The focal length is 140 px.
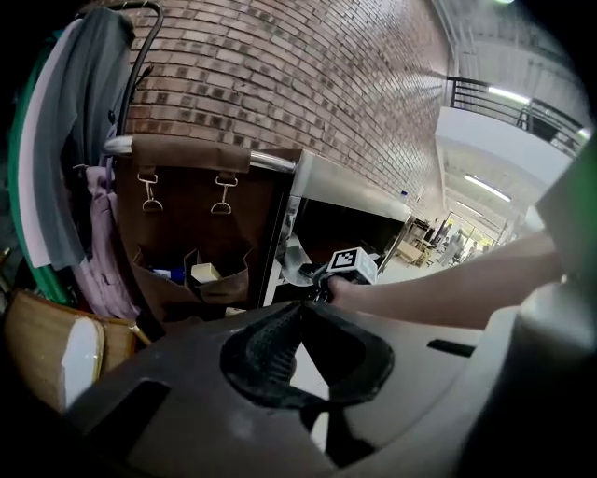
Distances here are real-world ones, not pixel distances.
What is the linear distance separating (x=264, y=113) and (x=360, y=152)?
30.31 inches

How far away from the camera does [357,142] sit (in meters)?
0.885

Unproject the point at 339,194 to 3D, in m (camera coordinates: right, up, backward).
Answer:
(0.085, 0.093, -0.295)

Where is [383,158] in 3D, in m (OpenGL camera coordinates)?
(0.800, 0.756, -1.126)

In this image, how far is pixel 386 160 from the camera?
45.68 inches

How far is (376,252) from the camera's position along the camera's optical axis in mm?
797

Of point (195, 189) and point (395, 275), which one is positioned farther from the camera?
point (395, 275)

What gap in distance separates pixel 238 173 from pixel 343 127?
0.934 metres

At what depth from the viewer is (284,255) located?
30.6cm

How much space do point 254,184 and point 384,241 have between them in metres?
0.832

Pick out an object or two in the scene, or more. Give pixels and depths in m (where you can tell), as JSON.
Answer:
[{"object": "brown bag", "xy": [191, 224], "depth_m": 0.197}, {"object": "brick wall", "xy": [307, 84]}]

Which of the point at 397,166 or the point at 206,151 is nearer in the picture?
the point at 206,151

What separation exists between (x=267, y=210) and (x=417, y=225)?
3.740 m

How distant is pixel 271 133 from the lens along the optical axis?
600mm

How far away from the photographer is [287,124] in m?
0.608

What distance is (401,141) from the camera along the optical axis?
113.9 centimetres

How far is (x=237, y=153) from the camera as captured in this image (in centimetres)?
16.7

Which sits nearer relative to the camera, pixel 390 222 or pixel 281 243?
pixel 281 243
